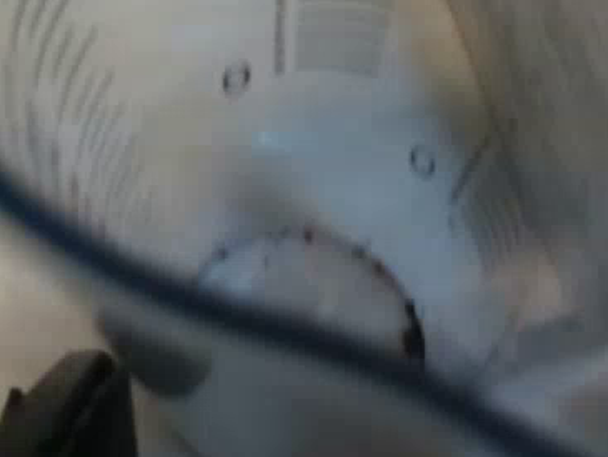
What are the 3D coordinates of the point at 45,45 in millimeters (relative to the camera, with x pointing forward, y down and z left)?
(167, -30, 43)

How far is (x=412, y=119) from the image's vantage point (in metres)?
0.169

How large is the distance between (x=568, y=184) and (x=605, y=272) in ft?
0.045

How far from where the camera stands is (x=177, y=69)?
16.9 cm

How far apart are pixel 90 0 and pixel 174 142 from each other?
0.095 feet

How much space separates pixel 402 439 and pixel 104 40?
0.265ft

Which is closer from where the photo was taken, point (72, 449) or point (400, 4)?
point (72, 449)

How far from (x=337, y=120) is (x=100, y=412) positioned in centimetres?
8.0

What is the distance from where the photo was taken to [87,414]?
0.324ft

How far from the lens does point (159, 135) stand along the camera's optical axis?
16.2 cm

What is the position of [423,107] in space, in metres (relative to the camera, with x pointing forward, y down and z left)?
(0.170, -0.020, -0.020)

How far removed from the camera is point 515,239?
0.154m

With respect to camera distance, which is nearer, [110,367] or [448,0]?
[110,367]

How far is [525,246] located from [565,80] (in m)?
0.026

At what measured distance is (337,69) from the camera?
0.174 m

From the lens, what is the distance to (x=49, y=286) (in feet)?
0.494

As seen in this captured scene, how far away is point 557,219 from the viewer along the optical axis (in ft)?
0.502

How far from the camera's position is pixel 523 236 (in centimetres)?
15.5

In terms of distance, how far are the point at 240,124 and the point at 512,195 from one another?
4.6 cm

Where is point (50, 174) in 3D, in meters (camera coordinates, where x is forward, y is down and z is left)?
(0.160, -0.009, 0.040)
